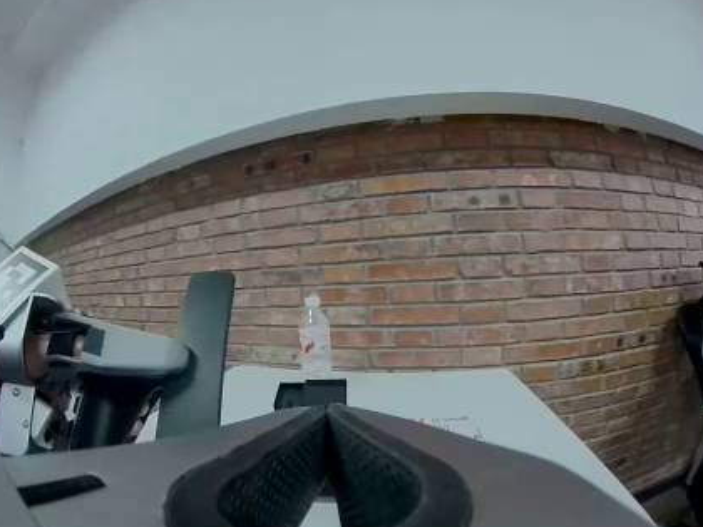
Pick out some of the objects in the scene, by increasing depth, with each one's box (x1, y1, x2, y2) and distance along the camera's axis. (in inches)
1. black box: [275, 380, 346, 410]; 15.4 in
2. clear plastic bottle: [298, 294, 331, 380]; 21.4 in

